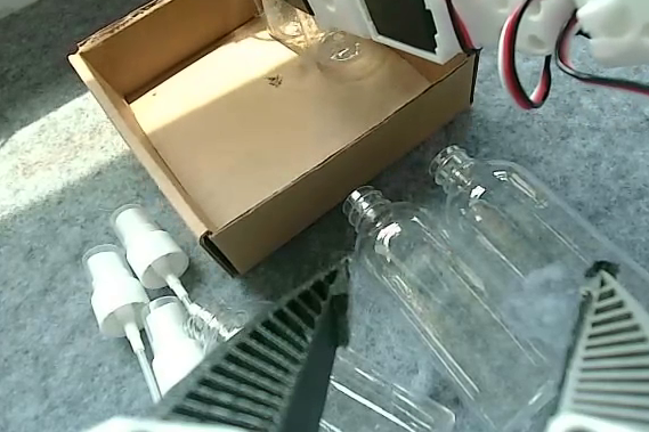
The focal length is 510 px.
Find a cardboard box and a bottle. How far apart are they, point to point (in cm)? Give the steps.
Cardboard box: at (253, 141), depth ≈ 27.9 cm
Bottle: at (502, 375), depth ≈ 20.4 cm
Offset across the image ≈ 15.3 cm
Depth offset = 27.9 - 20.4 = 7.5 cm
Distance = √(offset across the image² + depth offset²) = √(15.3² + 7.5²) = 17.0 cm
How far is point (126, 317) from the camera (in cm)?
22.1
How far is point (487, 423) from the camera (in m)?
0.197
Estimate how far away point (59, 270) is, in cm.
25.7
